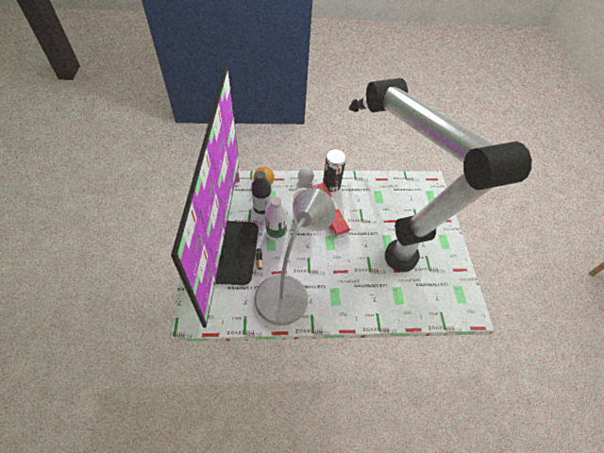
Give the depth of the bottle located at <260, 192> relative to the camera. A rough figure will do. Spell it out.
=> one thousand one hundred seventy-eight millimetres
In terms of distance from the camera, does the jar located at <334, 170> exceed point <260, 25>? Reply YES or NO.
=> NO
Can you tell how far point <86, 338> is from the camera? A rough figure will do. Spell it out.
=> one thousand seven hundred thirty millimetres
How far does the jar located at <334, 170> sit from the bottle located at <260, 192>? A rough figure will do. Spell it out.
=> two hundred forty-nine millimetres
